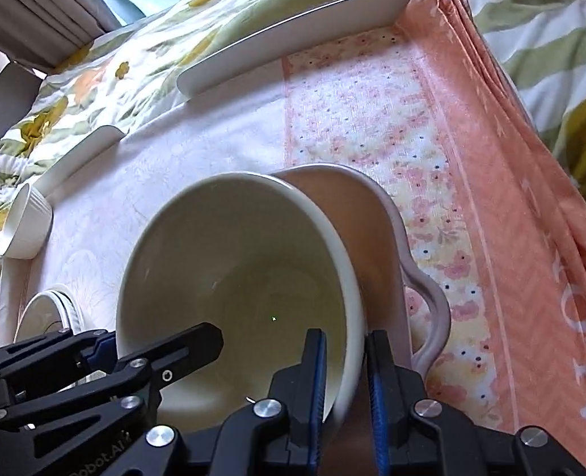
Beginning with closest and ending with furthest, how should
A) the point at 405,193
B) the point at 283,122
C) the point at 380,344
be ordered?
1. the point at 380,344
2. the point at 405,193
3. the point at 283,122

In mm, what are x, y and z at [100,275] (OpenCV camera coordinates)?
(-196, 35, 314)

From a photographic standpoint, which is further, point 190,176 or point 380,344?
point 190,176

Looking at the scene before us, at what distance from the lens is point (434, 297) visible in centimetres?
12.1

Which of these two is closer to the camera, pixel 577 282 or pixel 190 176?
pixel 577 282

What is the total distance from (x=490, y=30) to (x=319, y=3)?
0.325 metres

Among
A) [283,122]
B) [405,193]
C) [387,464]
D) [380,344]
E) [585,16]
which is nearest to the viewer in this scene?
[387,464]

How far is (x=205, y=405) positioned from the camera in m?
0.152

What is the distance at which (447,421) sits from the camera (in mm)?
67

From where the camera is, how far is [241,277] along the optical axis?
169mm

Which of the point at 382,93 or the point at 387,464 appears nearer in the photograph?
the point at 387,464

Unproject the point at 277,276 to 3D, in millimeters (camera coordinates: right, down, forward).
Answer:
(-7, 18, 163)

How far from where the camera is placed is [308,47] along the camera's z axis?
11.54 inches

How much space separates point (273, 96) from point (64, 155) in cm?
32.6

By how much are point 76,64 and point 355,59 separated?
1.593 meters

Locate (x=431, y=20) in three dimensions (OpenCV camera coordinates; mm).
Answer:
(100, -170, 216)

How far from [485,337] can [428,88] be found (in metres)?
0.175

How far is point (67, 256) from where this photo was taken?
37.0 centimetres

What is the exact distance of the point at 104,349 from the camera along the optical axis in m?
0.140

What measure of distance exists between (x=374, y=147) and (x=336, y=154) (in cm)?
2.7

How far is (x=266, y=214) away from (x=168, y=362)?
7.1 centimetres

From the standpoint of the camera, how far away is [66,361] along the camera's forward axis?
5.23 inches

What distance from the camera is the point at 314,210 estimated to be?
0.110m
